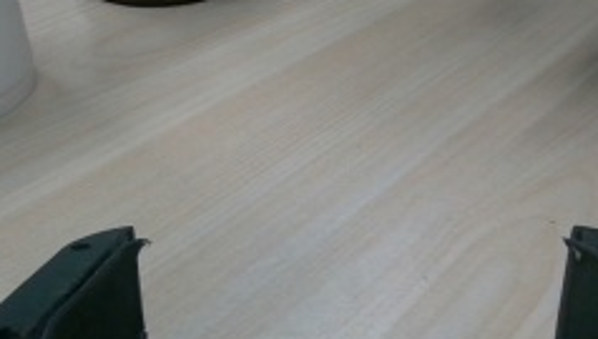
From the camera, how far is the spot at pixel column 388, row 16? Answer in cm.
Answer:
Depth: 28.4cm.
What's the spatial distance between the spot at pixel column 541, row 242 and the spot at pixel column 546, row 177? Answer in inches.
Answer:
1.3in
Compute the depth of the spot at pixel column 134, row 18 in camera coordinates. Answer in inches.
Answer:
11.1in, roughly.
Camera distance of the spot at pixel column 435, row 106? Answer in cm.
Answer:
22.5cm from the camera.
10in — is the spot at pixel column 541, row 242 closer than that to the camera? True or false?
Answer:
True.
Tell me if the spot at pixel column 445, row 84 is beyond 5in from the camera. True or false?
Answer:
True.
